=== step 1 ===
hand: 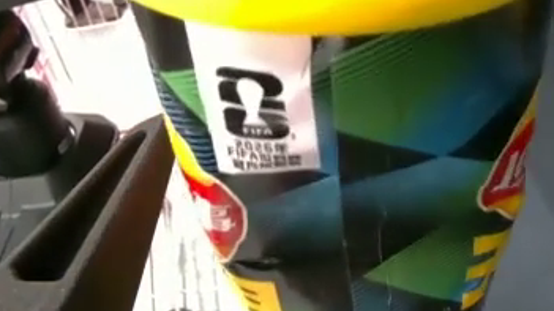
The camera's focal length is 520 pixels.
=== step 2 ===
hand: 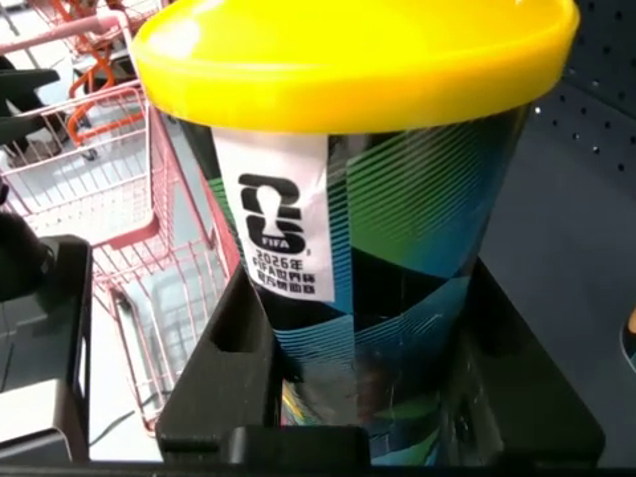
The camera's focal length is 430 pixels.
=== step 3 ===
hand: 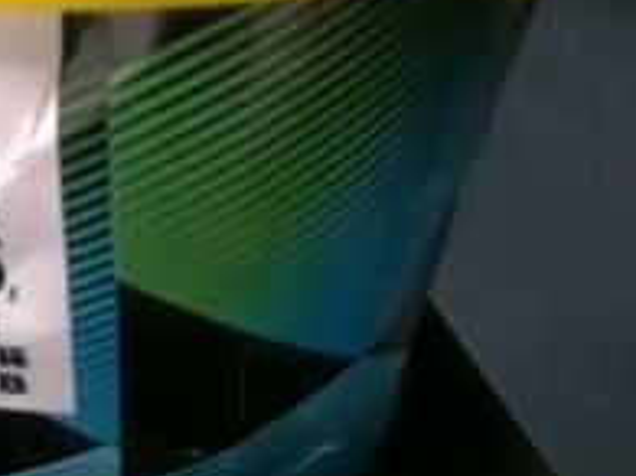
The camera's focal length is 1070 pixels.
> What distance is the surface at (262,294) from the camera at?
About 66 mm from the camera.
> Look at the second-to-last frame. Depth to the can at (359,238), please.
Roughly 63 mm from the viewpoint.
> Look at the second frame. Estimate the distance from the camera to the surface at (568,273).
Approximately 294 mm.
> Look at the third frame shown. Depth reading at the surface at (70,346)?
Maybe 65 mm.
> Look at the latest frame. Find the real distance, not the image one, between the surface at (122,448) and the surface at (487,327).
251 mm or so.
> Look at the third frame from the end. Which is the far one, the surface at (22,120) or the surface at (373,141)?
I'd go with the surface at (22,120).
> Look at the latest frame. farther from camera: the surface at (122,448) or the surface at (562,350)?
Probably the surface at (562,350).
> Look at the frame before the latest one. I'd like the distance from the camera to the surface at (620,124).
328 mm or so.
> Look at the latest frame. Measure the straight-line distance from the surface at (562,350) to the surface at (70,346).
Best guess: 261 mm.
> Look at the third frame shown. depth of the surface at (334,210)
About 64 mm from the camera.
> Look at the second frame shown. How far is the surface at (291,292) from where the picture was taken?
74 mm, roughly.
